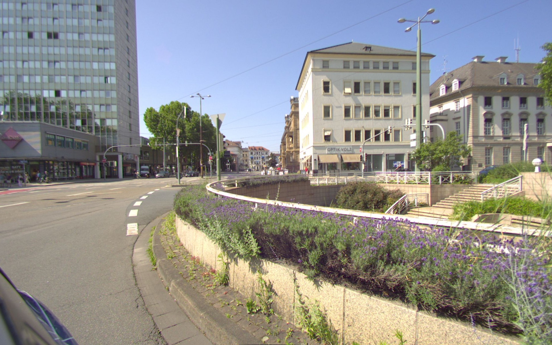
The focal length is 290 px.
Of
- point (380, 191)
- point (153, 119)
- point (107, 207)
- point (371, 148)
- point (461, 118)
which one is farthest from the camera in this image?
point (153, 119)

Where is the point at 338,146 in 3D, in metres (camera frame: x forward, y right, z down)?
(44.31, 10.38, -3.79)

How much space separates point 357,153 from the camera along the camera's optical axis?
44.7 meters

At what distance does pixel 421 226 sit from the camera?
57.1 ft

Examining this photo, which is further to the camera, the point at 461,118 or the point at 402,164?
the point at 461,118

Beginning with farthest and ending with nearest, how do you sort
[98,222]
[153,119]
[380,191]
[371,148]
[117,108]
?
[153,119]
[117,108]
[371,148]
[380,191]
[98,222]

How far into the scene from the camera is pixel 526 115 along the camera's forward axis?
47850 millimetres

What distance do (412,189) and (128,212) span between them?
19.2m

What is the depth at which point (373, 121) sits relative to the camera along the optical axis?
148 ft

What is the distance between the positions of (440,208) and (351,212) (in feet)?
20.0

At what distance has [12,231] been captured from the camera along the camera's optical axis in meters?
7.25

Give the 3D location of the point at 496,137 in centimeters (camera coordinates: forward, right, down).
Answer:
(4735, 3706, -538)

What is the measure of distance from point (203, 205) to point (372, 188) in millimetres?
17837

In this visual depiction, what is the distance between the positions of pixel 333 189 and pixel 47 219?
699 inches

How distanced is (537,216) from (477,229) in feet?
8.97

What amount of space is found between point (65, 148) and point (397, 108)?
54476 mm

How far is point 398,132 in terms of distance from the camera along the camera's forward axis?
45.6m

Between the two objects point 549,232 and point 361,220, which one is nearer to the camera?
point 549,232

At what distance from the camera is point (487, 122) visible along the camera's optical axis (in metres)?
47.4

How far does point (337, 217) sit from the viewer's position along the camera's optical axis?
19.6 m

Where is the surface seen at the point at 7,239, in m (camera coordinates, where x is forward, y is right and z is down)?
(6.44, -5.92, 1.48)

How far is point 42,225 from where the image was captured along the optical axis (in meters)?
8.21

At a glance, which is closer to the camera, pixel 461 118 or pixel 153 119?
pixel 461 118
